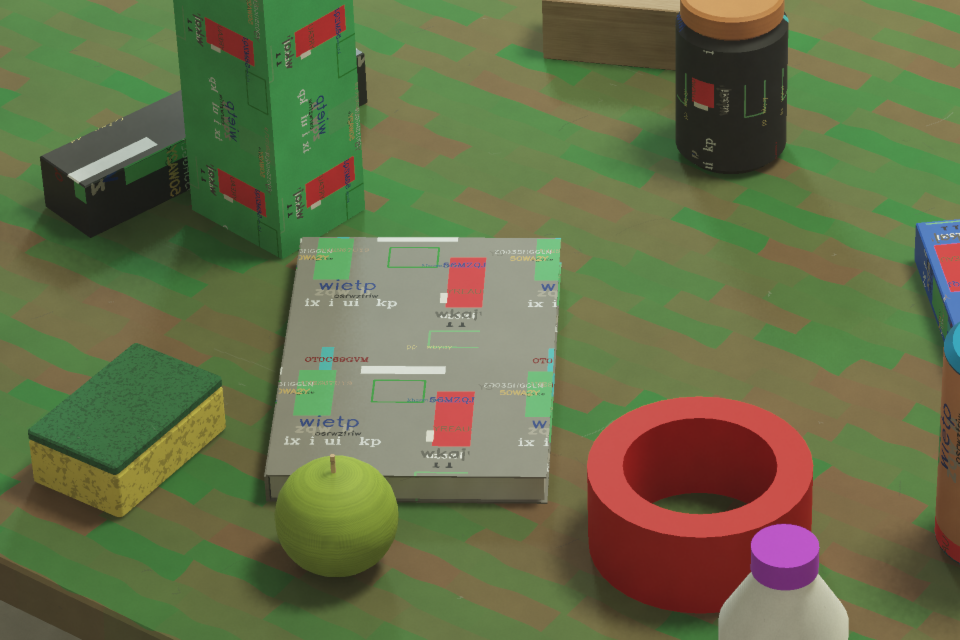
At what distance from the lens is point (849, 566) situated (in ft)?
6.245

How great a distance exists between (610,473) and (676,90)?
353 millimetres

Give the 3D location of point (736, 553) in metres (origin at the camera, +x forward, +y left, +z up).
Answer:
(1.859, -0.124, -0.113)

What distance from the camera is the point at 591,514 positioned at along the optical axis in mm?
1897

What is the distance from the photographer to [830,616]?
5.593 feet

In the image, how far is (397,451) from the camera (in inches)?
77.17

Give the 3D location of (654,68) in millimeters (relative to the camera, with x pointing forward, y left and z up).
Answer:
(2274, -103, 148)

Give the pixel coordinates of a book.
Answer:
(422, 365)

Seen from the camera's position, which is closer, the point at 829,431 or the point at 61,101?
the point at 829,431

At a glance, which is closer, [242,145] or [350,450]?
[350,450]

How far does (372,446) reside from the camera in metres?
1.964

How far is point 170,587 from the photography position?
1907 mm

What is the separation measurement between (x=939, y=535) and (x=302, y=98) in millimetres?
434

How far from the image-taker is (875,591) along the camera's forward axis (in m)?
1.888

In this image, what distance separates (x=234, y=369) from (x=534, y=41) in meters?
0.358

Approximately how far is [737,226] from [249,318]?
278 mm

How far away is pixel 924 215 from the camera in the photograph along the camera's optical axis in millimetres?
2144

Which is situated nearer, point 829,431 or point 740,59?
point 829,431
